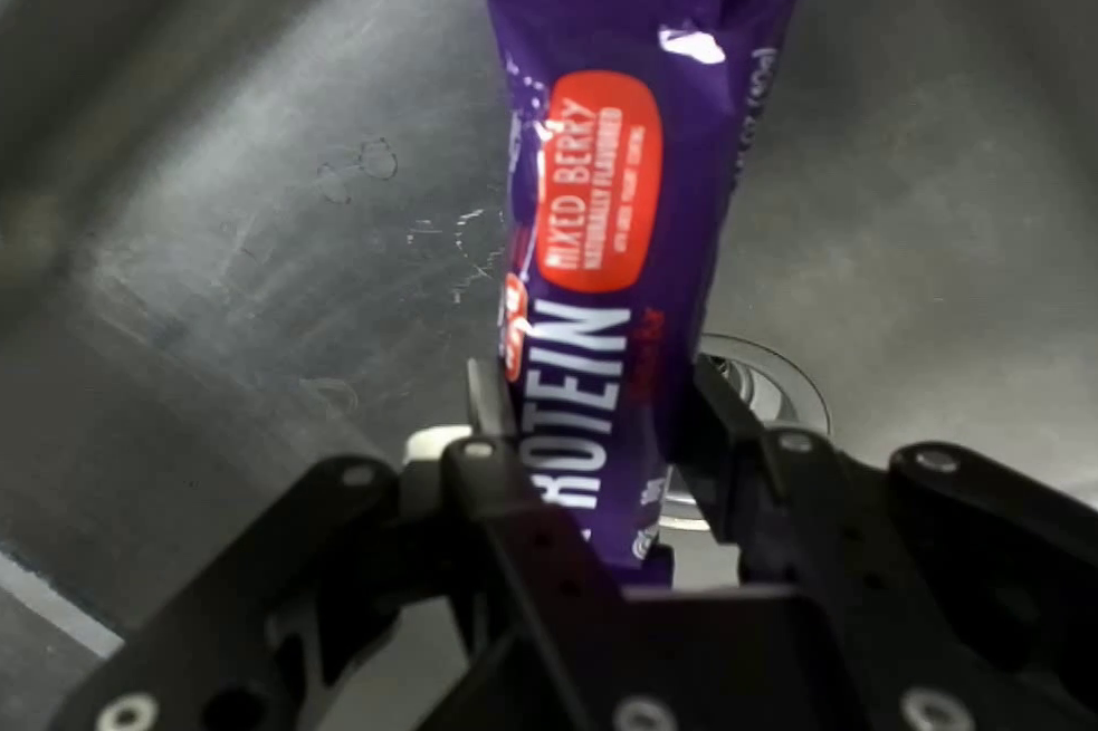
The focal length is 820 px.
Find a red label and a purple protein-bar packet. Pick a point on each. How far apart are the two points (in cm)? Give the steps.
Red label: pixel (599, 180), depth ≈ 12.5 cm
Purple protein-bar packet: pixel (639, 9), depth ≈ 11.4 cm
Difference in the image plane ≈ 2.2 cm
Depth difference = 12.5 - 11.4 = 1.1 cm
Total distance = sqrt(difference in the image plane^2 + depth difference^2) = sqrt(2.2^2 + 1.1^2) = 2.5 cm
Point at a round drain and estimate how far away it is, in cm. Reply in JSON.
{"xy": [769, 381], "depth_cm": 35.3}
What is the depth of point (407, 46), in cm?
28.9
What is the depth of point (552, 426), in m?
0.15
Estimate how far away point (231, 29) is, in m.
0.29
